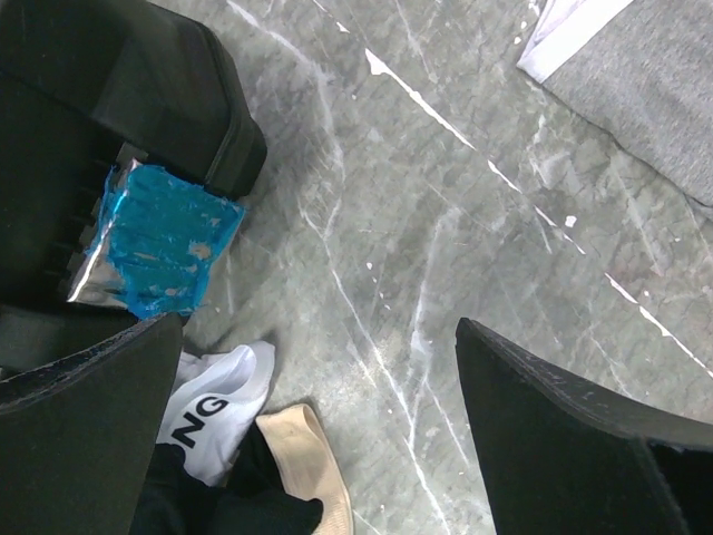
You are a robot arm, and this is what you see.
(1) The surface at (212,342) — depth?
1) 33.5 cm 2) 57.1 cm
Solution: 1
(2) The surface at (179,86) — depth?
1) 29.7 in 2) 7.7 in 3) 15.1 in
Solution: 2
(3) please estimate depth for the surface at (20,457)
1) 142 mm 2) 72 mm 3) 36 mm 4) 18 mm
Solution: 2
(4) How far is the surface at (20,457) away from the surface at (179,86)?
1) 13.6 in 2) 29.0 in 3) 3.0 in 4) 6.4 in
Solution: 4
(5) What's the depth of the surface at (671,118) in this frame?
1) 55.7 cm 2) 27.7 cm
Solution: 2
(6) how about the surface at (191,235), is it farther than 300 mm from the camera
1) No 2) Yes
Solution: 1
